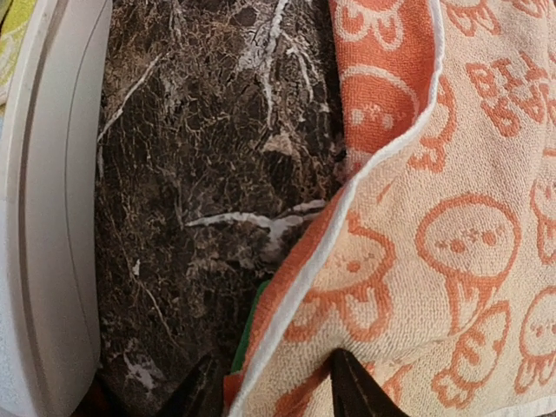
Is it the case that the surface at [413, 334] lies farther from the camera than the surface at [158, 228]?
Nope.
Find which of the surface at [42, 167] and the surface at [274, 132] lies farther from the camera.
The surface at [274, 132].
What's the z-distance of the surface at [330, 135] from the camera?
14.0 cm.
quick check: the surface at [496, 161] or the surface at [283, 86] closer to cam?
The surface at [496, 161].
